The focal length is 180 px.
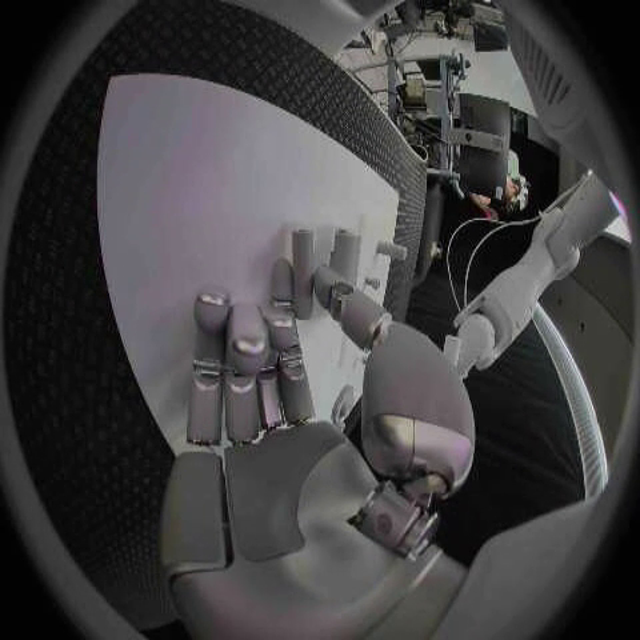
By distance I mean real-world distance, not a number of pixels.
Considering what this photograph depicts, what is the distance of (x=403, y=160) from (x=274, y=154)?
0.315 m

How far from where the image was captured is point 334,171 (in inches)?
5.62

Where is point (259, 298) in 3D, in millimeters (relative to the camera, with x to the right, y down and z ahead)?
(-40, -12, 123)

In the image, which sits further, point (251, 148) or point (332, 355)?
point (332, 355)

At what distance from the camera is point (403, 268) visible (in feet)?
1.414

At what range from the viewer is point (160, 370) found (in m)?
0.079

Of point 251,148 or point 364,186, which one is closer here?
point 251,148

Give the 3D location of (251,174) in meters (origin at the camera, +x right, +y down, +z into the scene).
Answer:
(-0.039, -0.071, 0.091)

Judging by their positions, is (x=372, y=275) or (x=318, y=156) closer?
(x=318, y=156)

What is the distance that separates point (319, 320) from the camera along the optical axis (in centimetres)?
18.8

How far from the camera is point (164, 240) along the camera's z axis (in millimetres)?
67

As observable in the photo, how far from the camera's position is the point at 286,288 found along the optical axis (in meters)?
0.126

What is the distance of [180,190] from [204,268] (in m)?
0.037

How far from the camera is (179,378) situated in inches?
3.52

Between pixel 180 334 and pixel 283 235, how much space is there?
8.6 cm

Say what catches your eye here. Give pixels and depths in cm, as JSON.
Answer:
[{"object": "grey uprights", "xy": [304, 252], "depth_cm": 11.7}]

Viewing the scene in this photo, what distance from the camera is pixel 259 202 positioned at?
10.1 cm
